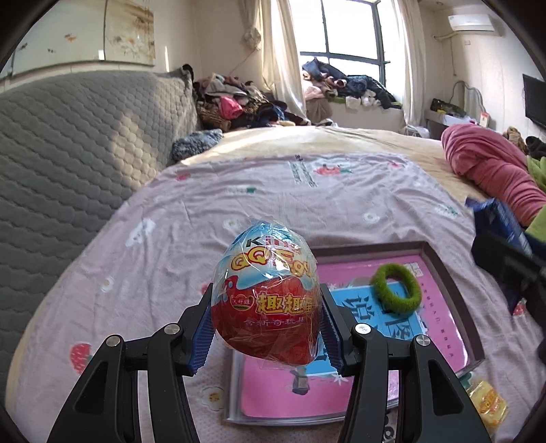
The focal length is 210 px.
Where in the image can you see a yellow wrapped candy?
(488, 401)

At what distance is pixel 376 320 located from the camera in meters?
0.225

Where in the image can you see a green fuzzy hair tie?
(397, 290)

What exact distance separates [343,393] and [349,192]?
42.0 cm

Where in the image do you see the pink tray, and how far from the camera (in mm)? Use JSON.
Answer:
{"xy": [447, 283], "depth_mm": 223}

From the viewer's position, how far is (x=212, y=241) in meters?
0.370

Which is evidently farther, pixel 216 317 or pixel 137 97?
pixel 137 97

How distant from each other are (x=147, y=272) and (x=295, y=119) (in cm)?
195.7

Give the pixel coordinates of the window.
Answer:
(347,30)

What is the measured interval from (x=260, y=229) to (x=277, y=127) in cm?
142.2

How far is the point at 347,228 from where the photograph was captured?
365 mm

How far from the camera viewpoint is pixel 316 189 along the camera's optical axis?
0.485 metres

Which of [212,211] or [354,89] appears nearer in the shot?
[212,211]

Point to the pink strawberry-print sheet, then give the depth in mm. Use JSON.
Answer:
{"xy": [204, 218], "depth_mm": 428}

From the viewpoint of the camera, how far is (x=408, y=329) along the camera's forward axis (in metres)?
0.204

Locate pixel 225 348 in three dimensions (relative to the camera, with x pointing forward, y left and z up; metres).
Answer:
(0.219, 0.053, -0.136)

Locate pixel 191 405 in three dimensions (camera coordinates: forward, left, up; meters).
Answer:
(0.158, 0.084, -0.184)

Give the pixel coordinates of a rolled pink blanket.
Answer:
(491,170)

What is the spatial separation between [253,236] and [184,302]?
22.8 centimetres

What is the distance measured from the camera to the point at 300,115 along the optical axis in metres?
1.955

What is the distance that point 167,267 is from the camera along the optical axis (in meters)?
0.326

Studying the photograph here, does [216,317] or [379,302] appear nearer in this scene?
[216,317]

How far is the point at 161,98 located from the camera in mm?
865
